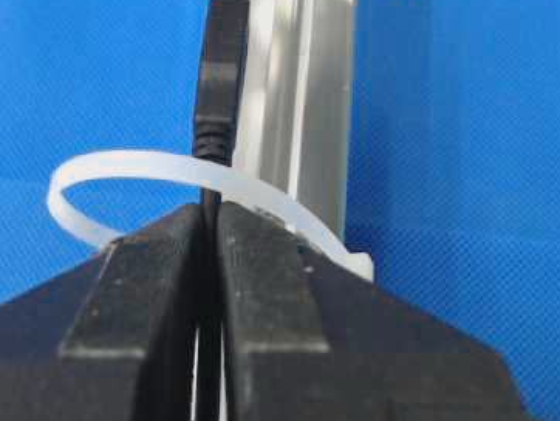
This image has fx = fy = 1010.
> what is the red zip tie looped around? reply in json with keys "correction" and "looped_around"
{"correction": "the zip tie is white, not red", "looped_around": "the black cable and the silver metal bar"}
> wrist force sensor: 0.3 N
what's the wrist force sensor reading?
0.3 N
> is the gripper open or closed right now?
it's nearly closed, with only a narrow gap between the jaws.
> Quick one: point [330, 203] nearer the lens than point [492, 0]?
yes
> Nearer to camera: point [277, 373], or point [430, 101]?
point [277, 373]
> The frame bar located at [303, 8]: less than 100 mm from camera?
no
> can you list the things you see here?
there's a black cable, a silver metal bar, a white zip tie, black gripper jaws and a blue textured surface.
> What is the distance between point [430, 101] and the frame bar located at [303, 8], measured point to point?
about 43 mm
